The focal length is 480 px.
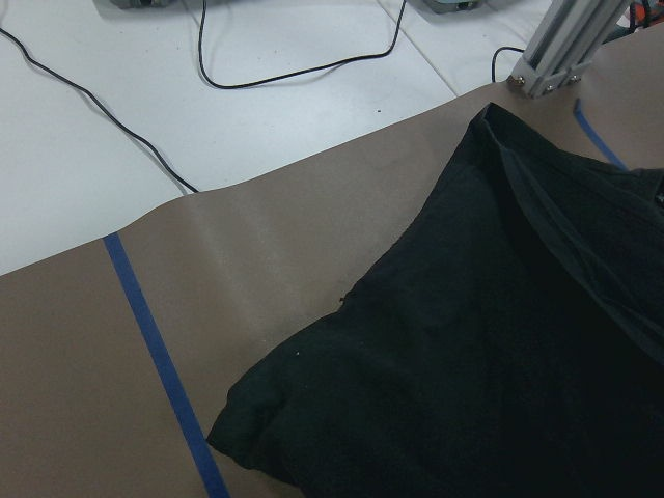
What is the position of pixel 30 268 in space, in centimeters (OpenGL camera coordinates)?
(-20.0, -1.1, -31.8)

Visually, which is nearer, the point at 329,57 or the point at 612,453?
the point at 612,453

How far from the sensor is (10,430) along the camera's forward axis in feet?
0.90

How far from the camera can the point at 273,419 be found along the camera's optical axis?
0.27 meters

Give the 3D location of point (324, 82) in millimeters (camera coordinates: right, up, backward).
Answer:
(-10, 198, -563)

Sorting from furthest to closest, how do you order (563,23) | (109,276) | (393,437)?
(563,23), (109,276), (393,437)

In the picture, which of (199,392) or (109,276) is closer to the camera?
(199,392)

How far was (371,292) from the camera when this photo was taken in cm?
32.2

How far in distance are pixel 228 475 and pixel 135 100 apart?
1.352 ft

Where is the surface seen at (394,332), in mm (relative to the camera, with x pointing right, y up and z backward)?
(41, -53, -318)

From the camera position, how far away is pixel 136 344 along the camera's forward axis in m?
0.30

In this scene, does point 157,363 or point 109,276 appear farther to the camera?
point 109,276

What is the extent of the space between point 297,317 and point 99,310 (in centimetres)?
12.8

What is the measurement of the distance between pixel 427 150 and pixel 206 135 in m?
0.24

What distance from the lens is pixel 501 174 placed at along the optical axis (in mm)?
377

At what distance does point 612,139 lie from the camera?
425 mm

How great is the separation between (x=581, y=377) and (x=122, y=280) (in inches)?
12.26

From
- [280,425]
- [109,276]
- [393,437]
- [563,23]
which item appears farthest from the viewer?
[563,23]

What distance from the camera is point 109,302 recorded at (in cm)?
31.4

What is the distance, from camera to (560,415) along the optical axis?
1.008 ft

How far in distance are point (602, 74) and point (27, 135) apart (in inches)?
22.42

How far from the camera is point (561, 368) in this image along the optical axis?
321mm

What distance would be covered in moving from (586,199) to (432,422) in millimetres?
225
